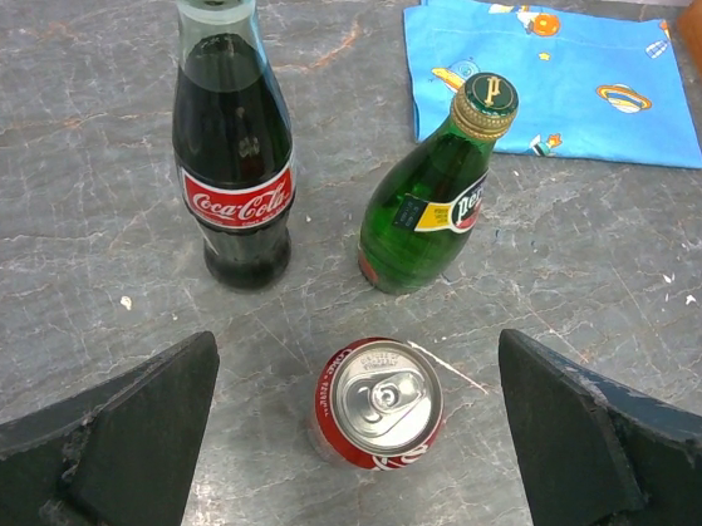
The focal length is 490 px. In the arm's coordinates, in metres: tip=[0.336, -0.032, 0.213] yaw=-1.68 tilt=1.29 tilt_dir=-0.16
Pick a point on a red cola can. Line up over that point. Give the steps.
Red cola can: at (376, 417)
Where the gripper would land: (328, 392)
Error right in the picture ≈ 0.022 m
Error up in the picture ≈ -0.012 m
Picture right, in the arm's axes = (cos(yaw), sin(yaw)) = (cos(-1.68), sin(-1.68)) = (-0.109, -0.994)
Picture up, in the arm's axes = (-sin(yaw), cos(yaw)) = (0.994, -0.109)
Move = error right × picture right + error up × picture up = 0.022 × (-0.109, -0.994) + (-0.012) × (0.994, -0.109) = (-0.014, -0.021) m
Target = tip + move = (0.336, -0.032) + (-0.014, -0.021) = (0.322, -0.053) m
Length of the move = √((-0.014)² + (-0.021)²) = 0.025 m
Already lined up (within 0.02 m)? 0.025 ≥ 0.02, so no
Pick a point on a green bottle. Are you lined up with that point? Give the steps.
Green bottle: at (423, 209)
Where the gripper would land: (328, 392)
Error right in the picture ≈ 0.050 m
Error up in the picture ≈ 0.098 m
Picture right, in the arm's axes = (cos(yaw), sin(yaw)) = (cos(-1.68), sin(-1.68)) = (-0.109, -0.994)
Picture up, in the arm's axes = (-sin(yaw), cos(yaw)) = (0.994, -0.109)
Move = error right × picture right + error up × picture up = 0.050 × (-0.109, -0.994) + 0.098 × (0.994, -0.109) = (0.092, -0.060) m
Target = tip + move = (0.336, -0.032) + (0.092, -0.060) = (0.428, -0.092) m
Length of the move = √(0.092² + (-0.060)²) = 0.110 m
Lined up (within 0.02 m)? 0.110 ≥ 0.02, so no
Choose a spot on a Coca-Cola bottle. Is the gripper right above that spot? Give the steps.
Coca-Cola bottle: at (231, 131)
Where the gripper would land: (328, 392)
Error right in the picture ≈ -0.046 m
Error up in the picture ≈ 0.090 m
Picture right, in the arm's axes = (cos(yaw), sin(yaw)) = (cos(-1.68), sin(-1.68)) = (-0.109, -0.994)
Picture up, in the arm's axes = (-sin(yaw), cos(yaw)) = (0.994, -0.109)
Move = error right × picture right + error up × picture up = -0.046 × (-0.109, -0.994) + 0.090 × (0.994, -0.109) = (0.094, 0.036) m
Target = tip + move = (0.336, -0.032) + (0.094, 0.036) = (0.430, 0.004) m
Length of the move = √(0.094² + 0.036²) = 0.101 m
Lined up (within 0.02 m)? 0.101 ≥ 0.02, so no
